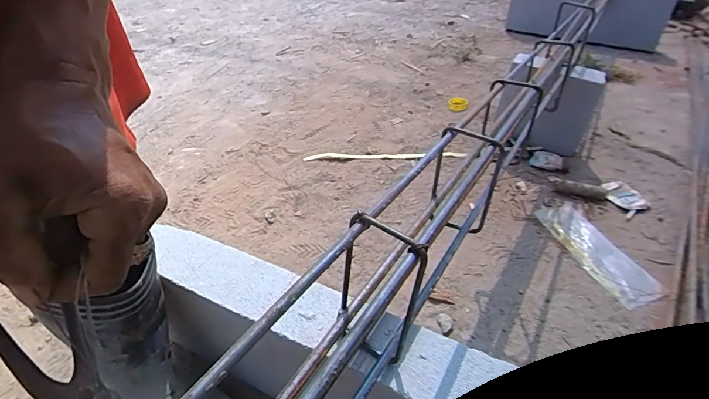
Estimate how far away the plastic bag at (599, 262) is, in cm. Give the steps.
Opposite edges: (546, 207), (650, 303)
True size ≈ 26.7 cm
Size in pixels = sqrt((650 - 546)^2 + (303 - 207)^2) = 142 px
Focal length ≈ 400 px
Depth = focal length * true size / size in pixels = 400 * 26.7 / 142 = 75.2 cm
